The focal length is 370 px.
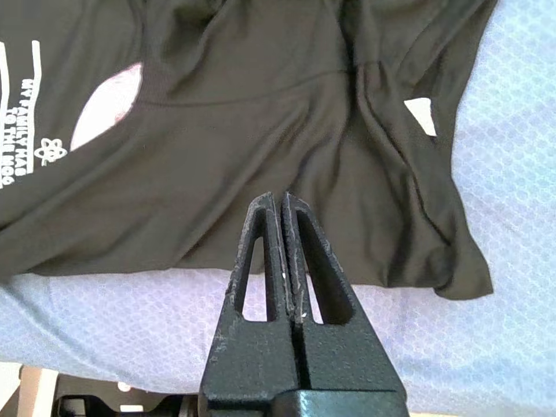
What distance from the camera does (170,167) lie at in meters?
0.259

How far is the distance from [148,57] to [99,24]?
4.8 cm

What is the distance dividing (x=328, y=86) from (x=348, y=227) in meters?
0.096

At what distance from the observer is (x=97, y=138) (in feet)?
0.857

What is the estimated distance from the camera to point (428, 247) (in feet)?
0.781

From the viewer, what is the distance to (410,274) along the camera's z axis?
24.5 centimetres

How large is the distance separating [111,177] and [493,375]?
0.994 feet

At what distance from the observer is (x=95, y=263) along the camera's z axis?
263 millimetres

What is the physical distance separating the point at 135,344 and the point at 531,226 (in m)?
0.299

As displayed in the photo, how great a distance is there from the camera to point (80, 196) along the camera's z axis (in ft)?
0.859

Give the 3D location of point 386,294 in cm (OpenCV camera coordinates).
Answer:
(7.6, 6.1, 27.0)

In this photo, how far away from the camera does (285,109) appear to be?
0.834 ft

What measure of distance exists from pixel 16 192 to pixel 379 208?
0.265 m

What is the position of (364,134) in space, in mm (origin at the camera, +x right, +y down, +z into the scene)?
(57, -50, 253)

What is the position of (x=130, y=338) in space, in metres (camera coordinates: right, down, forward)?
(-0.118, 0.104, 0.287)

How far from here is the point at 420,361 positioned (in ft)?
0.893

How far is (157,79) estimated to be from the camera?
0.257m

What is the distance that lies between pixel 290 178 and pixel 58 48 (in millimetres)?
201
